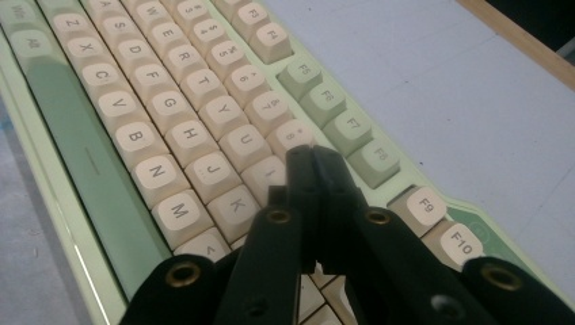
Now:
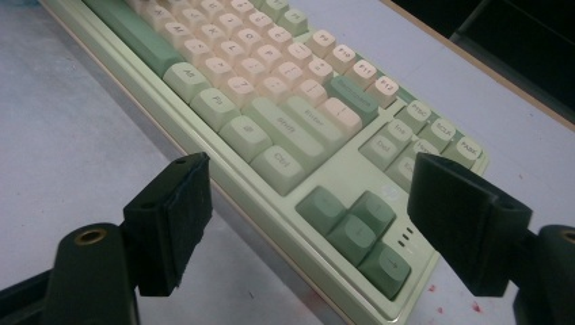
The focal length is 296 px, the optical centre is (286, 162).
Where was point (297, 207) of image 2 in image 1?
out of view
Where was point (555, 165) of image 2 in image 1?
out of view
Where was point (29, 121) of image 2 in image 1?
out of view
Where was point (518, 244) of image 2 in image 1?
on the gripper
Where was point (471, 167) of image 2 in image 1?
out of view
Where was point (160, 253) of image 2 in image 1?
on the gripper
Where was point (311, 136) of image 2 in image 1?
out of view
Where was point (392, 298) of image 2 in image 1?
out of view
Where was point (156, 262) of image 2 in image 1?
on the gripper
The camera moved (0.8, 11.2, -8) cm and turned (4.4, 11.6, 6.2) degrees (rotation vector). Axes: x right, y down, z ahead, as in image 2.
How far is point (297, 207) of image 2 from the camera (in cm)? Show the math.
In image 1: out of view, so can't triangulate
Estimated depth: about 13.7 cm
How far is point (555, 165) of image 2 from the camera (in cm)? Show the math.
In image 1: out of view, so can't triangulate
Estimated depth: about 28.9 cm
